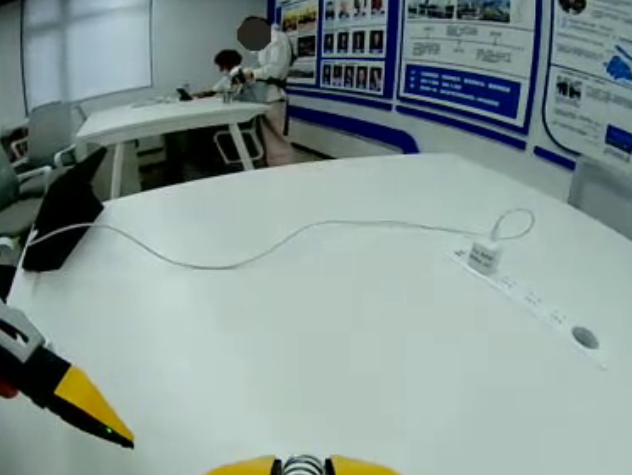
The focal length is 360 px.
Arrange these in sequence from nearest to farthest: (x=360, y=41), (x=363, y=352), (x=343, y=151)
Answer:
(x=363, y=352), (x=360, y=41), (x=343, y=151)

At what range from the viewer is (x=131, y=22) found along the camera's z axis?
3.256 meters

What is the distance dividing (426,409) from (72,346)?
32.7 centimetres

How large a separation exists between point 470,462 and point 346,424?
97mm

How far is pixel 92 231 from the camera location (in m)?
0.507

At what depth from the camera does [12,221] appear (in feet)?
4.739

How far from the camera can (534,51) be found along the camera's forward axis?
1661 mm

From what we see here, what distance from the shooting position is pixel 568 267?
18.69 inches

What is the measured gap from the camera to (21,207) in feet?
5.297

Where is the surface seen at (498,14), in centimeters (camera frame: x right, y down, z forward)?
(116.4, -148.9, 175.8)

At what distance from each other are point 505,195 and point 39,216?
90.1 centimetres

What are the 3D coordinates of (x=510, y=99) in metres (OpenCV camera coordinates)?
(1.231, -0.925, 1.927)

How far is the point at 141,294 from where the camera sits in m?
0.358

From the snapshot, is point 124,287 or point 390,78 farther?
point 390,78

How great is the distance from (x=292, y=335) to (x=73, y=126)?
114.39 inches

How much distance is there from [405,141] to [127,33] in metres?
3.372

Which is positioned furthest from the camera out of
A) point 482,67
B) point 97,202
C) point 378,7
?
point 378,7

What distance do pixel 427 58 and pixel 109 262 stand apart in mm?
2662

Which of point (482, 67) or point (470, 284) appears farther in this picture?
point (482, 67)

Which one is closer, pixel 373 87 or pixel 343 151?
pixel 373 87

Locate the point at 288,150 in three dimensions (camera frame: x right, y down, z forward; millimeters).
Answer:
(-195, -647, 2579)

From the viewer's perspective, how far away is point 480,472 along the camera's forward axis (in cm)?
19.0

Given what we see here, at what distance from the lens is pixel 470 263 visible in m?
0.441
